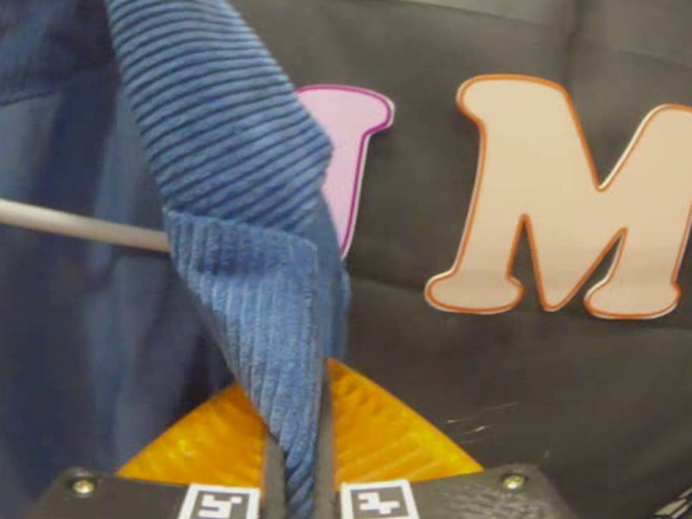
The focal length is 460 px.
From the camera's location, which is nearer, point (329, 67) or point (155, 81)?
point (155, 81)

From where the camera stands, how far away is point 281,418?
0.334ft

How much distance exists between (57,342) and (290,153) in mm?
107

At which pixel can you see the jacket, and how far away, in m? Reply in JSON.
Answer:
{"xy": [54, 150], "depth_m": 0.114}

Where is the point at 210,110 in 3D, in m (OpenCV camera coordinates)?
(-0.031, -0.039, 0.094)

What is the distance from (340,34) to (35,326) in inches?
19.49

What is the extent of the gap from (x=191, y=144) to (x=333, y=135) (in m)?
0.412

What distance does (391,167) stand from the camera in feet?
1.610

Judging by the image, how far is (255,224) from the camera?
108 mm

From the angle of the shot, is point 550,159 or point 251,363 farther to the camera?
point 550,159

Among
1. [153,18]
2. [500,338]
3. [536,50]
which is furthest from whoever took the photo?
[500,338]

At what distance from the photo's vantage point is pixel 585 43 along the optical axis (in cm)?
41.8

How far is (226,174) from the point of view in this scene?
100mm

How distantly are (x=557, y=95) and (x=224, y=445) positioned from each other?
0.477 m

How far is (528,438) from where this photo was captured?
56.3 cm

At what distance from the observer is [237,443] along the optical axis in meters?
0.096

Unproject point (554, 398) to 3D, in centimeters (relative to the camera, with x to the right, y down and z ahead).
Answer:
(29.1, 23.2, 54.7)

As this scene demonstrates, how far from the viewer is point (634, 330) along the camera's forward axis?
512mm
